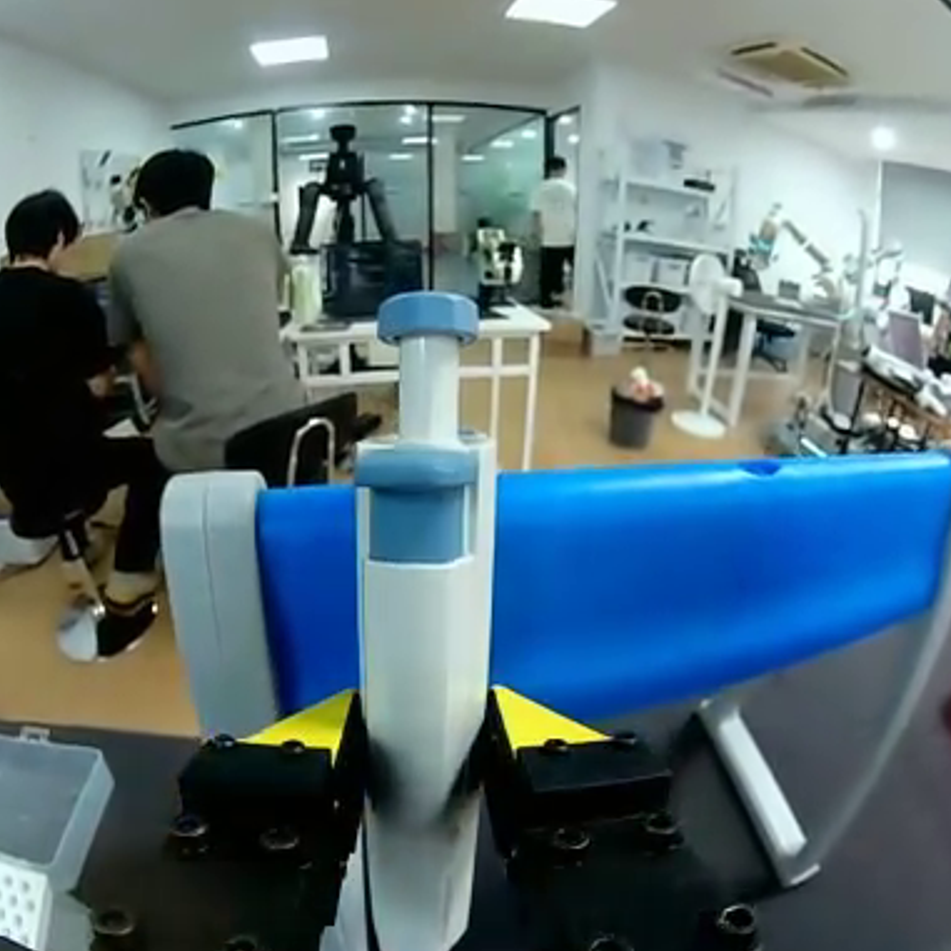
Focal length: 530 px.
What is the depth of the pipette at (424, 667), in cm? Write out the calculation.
True size ≈ 2.4 cm
Opposite edges: (360, 667), (487, 667)
Apparent size = 487 - 360 = 127 px
Distance = focal length * true size / apparent size = 530 * 2.4 / 127 = 10.0 cm
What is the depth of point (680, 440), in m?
2.55
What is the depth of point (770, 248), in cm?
206.5
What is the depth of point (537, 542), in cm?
12.0
